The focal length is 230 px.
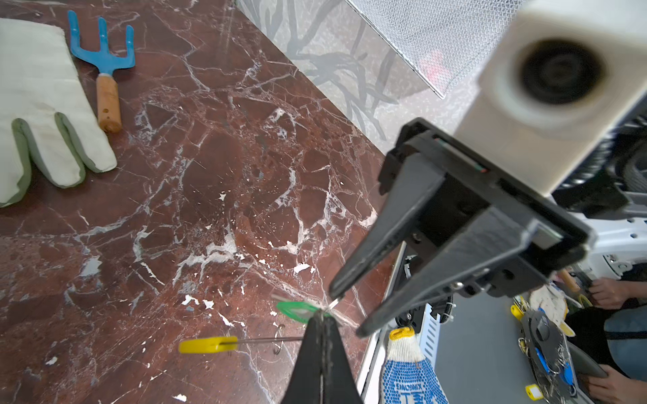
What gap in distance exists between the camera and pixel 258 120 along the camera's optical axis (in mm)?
453

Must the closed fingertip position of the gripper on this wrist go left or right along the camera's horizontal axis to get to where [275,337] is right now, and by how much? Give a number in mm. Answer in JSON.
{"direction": "left", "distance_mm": 60}

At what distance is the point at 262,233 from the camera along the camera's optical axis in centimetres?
34.9

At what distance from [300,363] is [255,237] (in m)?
0.288

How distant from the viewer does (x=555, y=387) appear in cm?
48.8

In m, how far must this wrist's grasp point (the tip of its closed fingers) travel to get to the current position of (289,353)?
0.244

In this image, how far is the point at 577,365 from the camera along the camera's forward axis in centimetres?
60.9

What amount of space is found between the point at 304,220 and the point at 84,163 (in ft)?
0.954

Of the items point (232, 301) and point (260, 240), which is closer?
point (232, 301)

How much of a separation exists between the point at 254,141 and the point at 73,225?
261mm

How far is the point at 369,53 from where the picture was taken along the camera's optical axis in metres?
0.567

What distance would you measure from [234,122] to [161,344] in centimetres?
33.0

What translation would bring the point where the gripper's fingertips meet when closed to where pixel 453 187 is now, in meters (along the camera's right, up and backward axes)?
(0.068, 0.058, -0.023)

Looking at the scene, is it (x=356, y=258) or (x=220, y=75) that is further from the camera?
(x=220, y=75)

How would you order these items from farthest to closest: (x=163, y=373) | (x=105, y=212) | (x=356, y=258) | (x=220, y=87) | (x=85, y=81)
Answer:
1. (x=220, y=87)
2. (x=85, y=81)
3. (x=105, y=212)
4. (x=163, y=373)
5. (x=356, y=258)

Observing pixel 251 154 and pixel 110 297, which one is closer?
pixel 110 297

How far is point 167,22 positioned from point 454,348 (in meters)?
0.814

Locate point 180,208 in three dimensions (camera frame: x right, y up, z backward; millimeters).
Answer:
(-192, -10, -308)

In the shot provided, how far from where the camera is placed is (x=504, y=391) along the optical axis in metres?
0.441

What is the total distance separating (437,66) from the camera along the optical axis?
461mm

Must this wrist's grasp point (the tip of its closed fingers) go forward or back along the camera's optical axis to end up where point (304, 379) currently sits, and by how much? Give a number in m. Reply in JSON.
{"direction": "back", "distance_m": 0.031}

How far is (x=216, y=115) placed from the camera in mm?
407

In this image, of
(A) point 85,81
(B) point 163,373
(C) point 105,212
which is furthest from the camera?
(A) point 85,81

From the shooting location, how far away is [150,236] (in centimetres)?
27.7

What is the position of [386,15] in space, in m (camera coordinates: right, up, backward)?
(0.136, 0.368, -0.480)

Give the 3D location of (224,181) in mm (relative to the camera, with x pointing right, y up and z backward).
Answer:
(-154, 28, -357)
